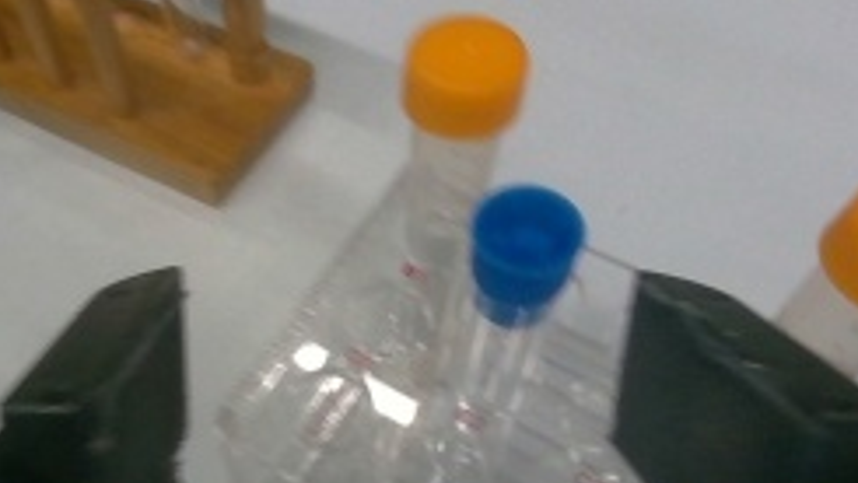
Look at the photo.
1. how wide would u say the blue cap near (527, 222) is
Approx. 1.4 cm.
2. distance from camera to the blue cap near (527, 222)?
Approx. 11.2 cm.
